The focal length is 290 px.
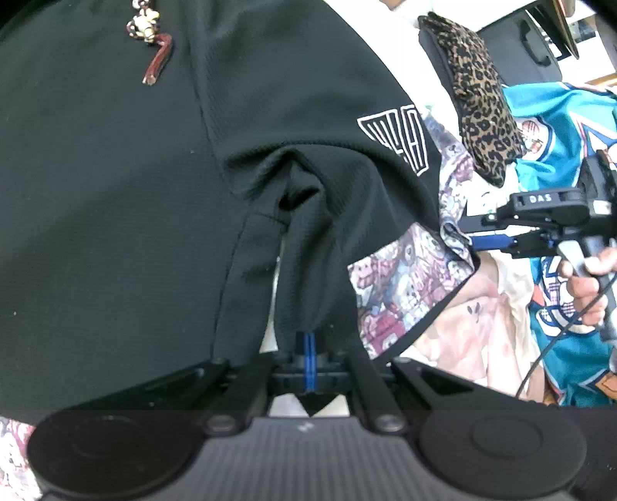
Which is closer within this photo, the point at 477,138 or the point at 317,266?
the point at 317,266

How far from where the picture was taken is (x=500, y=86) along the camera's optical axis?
1.124 feet

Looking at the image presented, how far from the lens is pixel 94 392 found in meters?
0.110

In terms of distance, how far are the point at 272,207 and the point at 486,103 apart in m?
0.386

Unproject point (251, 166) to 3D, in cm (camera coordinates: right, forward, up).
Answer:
(-3.5, 16.4, 6.4)

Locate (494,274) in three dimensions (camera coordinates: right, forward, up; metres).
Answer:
(0.246, 0.317, -0.005)

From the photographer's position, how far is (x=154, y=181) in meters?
0.136

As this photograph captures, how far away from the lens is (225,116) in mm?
156

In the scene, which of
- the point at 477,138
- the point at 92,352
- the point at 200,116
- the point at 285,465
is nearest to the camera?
the point at 285,465

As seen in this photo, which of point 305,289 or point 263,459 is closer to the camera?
point 263,459

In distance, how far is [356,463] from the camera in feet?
0.149

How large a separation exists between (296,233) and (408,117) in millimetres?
181

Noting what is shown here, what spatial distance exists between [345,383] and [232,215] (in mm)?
112

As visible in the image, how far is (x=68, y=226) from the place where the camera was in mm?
110

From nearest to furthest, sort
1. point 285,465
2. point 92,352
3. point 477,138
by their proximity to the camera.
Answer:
point 285,465 < point 92,352 < point 477,138

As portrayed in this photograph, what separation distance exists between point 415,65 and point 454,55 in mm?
75

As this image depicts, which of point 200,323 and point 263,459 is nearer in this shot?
point 263,459

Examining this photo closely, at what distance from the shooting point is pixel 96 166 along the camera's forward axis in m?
0.118

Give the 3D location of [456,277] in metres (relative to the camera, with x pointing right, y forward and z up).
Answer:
(0.143, 0.247, -0.007)

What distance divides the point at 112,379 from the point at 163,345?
3.8 cm

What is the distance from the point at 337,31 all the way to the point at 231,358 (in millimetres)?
272

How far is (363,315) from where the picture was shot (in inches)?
7.75

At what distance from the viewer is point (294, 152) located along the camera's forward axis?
6.62 inches
